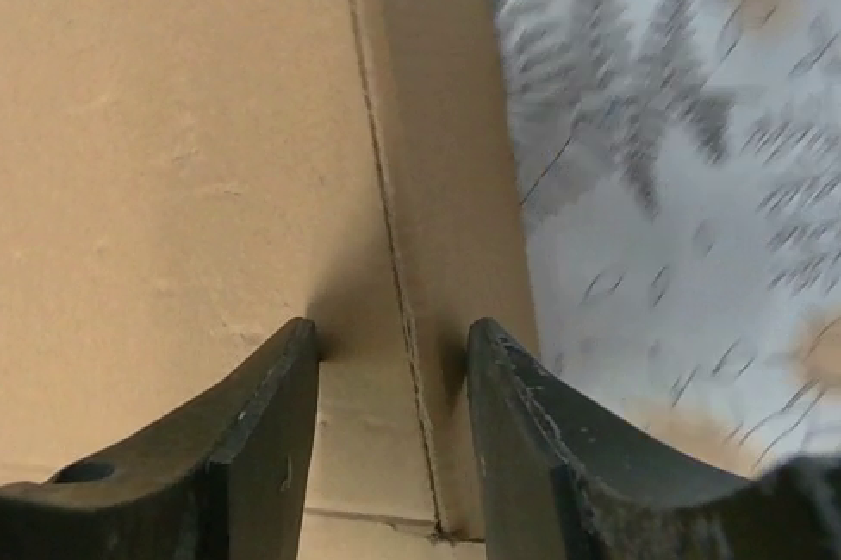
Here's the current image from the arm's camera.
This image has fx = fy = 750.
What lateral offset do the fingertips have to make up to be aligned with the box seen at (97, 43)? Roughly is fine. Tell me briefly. Around 7 cm left.
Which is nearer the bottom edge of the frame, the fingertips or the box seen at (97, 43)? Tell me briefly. The fingertips are nearer the bottom of the frame than the box seen at (97, 43).
